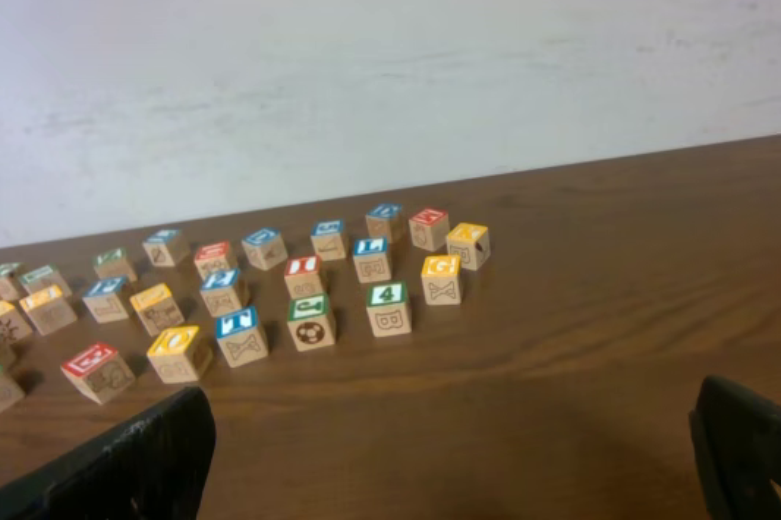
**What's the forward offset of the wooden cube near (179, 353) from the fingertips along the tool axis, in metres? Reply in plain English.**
The approach-axis offset between the TCP and the wooden cube near (179, 353) is 0.208 m.

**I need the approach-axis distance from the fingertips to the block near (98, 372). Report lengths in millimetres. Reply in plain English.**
To be level with the block near (98, 372), the gripper must still advance 200 mm.

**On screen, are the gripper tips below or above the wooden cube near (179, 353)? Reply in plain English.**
The gripper tips appear below the wooden cube near (179, 353) in the image.

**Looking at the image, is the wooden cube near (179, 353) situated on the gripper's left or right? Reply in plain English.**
Measured against the claw, the wooden cube near (179, 353) lies left.

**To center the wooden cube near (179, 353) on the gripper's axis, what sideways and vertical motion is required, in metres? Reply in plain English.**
The sideways and vertical offset from the gripper's axis to the wooden cube near (179, 353) is 0.192 m left and 0.136 m down.

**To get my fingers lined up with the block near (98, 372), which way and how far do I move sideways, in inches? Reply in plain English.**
Seen from the wrist camera, the block near (98, 372) is offset from the fingertips by 9.9 in left.

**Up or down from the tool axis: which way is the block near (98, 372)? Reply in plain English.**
In the gripper's frame, the vertical direction toward the block near (98, 372) is down.

